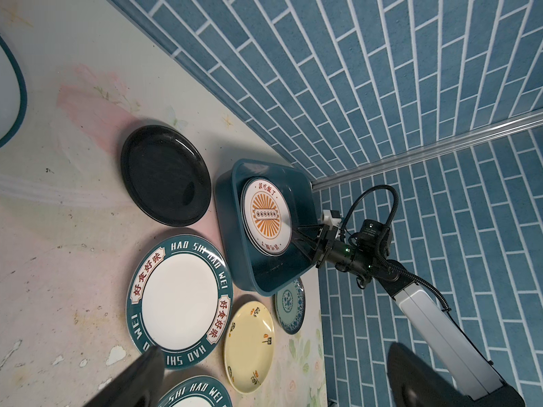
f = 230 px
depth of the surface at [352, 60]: 484 millimeters
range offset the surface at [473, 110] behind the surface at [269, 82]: 85 millimeters
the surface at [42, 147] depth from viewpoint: 259 millimeters
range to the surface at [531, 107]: 611 millimeters
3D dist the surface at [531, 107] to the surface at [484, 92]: 180 millimeters
